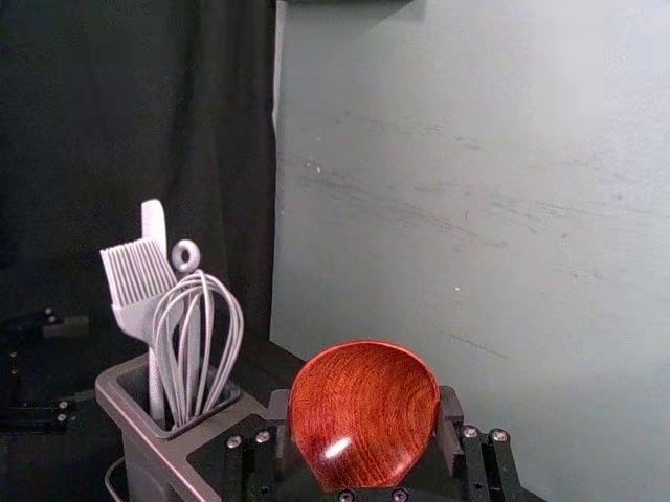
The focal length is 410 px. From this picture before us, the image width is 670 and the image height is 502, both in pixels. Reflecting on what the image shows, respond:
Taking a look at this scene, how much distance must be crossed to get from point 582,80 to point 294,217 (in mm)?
568

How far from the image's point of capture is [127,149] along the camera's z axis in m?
0.745

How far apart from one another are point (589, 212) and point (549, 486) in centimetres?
47.8

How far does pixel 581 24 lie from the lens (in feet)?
1.714

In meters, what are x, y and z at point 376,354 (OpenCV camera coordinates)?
(0.017, 0.041, 0.164)

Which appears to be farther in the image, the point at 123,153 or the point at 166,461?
the point at 123,153

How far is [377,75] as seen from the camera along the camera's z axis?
705 millimetres

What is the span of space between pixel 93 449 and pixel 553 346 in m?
0.624

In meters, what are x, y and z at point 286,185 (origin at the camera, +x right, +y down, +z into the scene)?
(-0.103, -0.144, 0.891)

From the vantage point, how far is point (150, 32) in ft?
2.280

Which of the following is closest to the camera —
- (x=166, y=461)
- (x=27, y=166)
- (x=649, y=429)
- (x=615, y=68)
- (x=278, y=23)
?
(x=166, y=461)

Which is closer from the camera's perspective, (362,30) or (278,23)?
(362,30)

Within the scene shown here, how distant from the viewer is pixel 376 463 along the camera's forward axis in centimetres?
15.7

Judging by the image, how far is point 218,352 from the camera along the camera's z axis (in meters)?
0.548

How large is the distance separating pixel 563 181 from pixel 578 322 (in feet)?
0.695

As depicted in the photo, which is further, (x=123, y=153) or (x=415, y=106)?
(x=123, y=153)

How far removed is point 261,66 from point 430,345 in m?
0.627

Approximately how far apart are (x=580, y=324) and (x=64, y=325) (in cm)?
65.4

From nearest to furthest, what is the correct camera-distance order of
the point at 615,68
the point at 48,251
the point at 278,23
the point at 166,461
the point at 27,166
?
the point at 166,461 < the point at 615,68 < the point at 27,166 < the point at 48,251 < the point at 278,23

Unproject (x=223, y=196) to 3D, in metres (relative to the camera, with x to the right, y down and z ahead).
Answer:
(-0.235, -0.119, 0.875)

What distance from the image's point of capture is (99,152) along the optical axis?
718 millimetres

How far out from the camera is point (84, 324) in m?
0.362

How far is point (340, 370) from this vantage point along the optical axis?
0.166 meters
